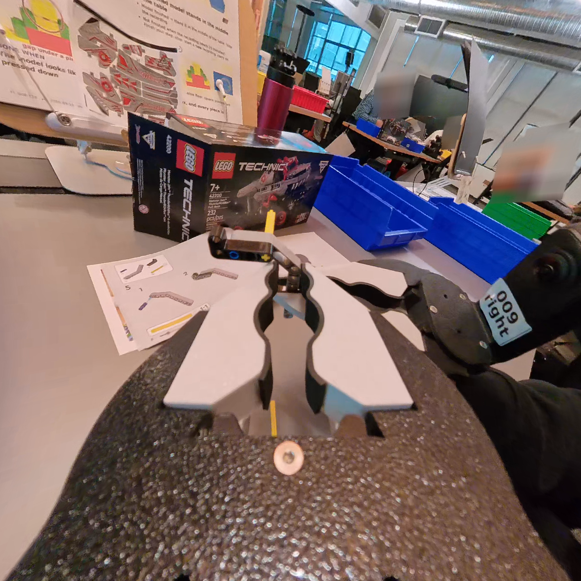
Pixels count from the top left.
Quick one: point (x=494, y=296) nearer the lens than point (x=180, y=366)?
no

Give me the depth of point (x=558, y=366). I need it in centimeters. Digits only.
83.1

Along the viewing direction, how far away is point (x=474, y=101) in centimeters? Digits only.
98.8

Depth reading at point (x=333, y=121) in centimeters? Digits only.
355.2

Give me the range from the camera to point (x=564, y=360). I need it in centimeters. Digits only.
82.0

